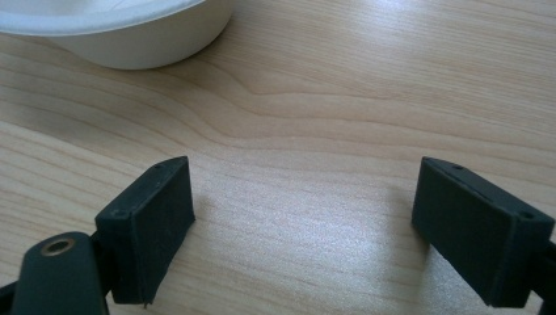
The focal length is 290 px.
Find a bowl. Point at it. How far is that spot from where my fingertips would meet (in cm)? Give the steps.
Where the fingertips would meet: pixel (300, 173), depth ≈ 11.2 cm
Bowl: pixel (160, 42), depth ≈ 11.2 cm
Forward = object depth - fingertip depth = 11.2 - 11.2 = 0.0 cm
Right of the fingertips ≈ -5.5 cm
Down from the fingertips ≈ -5.2 cm
Straight-line distance = sqrt(forward^2 + right^2 + down^2) = sqrt(0.0^2 + (-5.5)^2 + (-5.2)^2) = 7.6 cm
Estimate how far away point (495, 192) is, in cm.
6.6
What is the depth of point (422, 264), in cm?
9.6
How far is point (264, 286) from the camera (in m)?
0.09
